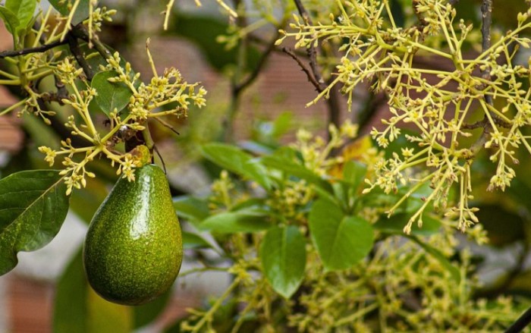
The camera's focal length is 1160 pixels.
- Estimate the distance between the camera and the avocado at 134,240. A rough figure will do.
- Close to 34 in.
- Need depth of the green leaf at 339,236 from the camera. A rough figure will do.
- I'd say 46 in.
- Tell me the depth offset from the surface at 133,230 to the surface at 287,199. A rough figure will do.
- Approximately 16 in.
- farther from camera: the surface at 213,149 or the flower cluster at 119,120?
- That's the surface at 213,149.
